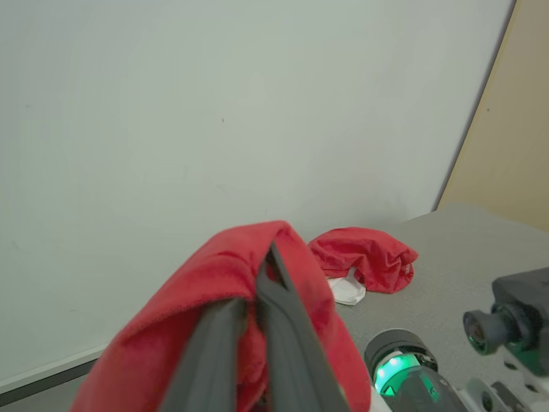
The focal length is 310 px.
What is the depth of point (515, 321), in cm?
12.4
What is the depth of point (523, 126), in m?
1.266
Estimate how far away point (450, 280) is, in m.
0.612
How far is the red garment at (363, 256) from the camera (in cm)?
59.7
